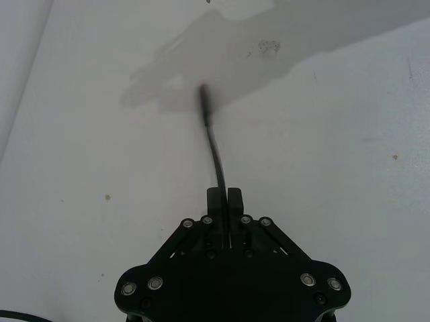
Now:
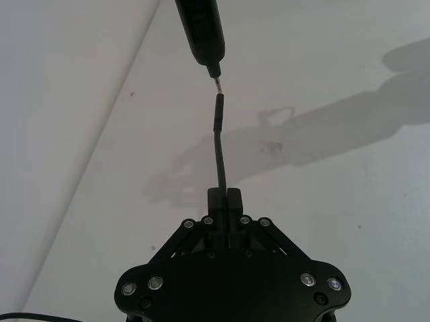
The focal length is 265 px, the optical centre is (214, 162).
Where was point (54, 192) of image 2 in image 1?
out of view
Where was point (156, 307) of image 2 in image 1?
on the gripper
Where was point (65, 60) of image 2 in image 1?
out of view
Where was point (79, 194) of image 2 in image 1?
[15, 132]
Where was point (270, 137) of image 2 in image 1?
[262, 34]
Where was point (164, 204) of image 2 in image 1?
[119, 138]
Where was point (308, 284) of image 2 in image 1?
on the gripper
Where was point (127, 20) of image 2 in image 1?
out of view
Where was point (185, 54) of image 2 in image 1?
out of view
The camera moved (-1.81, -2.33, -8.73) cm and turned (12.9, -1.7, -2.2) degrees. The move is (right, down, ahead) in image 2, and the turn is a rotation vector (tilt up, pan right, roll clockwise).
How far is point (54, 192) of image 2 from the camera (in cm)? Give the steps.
Same point in image 1: out of view, so can't triangulate
Depth ≈ 42.1 cm
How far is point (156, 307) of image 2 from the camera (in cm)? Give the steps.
Same point in image 1: it moves with the camera, so can't triangulate
Depth ≈ 9.7 cm
